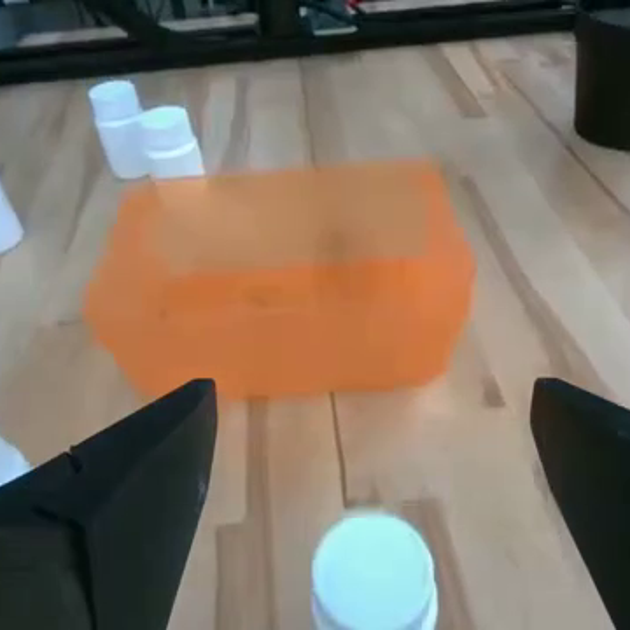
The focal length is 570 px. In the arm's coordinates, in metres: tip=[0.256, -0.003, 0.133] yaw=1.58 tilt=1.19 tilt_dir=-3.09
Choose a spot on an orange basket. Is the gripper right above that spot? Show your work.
Orange basket: at (286, 277)
Spot straight below the gripper: (400, 581)
Offset right in the image ≈ -0.059 m
Offset up in the image ≈ 0.225 m
Image right, in the arm's axes = (cos(yaw), sin(yaw)) = (cos(1.58), sin(1.58)) = (-0.009, 1.000)
Image up, in the arm's axes = (-sin(yaw), cos(yaw)) = (-1.000, -0.009)
Move = offset right × image right + offset up × image up = -0.059 × (-0.009, 1.000) + 0.225 × (-1.000, -0.009) = (-0.224, -0.061) m
Target = tip + move = (0.256, -0.003) + (-0.224, -0.061) = (0.032, -0.064) m
Length of the move = √((-0.224)² + (-0.061)²) = 0.232 m
Lined up (within 0.02 m)? 0.232 ≥ 0.02, so no
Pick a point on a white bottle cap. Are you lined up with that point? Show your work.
White bottle cap: at (375, 566)
Spot straight below the gripper: (400, 581)
Offset right in the image ≈ -0.007 m
Offset up in the image ≈ 0.004 m
Image right, in the arm's axes = (cos(yaw), sin(yaw)) = (cos(1.58), sin(1.58)) = (-0.009, 1.000)
Image up, in the arm's axes = (-sin(yaw), cos(yaw)) = (-1.000, -0.009)
Move = offset right × image right + offset up × image up = -0.007 × (-0.009, 1.000) + 0.004 × (-1.000, -0.009) = (-0.004, -0.007) m
Target = tip + move = (0.256, -0.003) + (-0.004, -0.007) = (0.252, -0.010) m
Length of the move = √((-0.004)² + (-0.007)²) = 0.008 m
Lined up (within 0.02 m)? 0.008 < 0.02, so yes
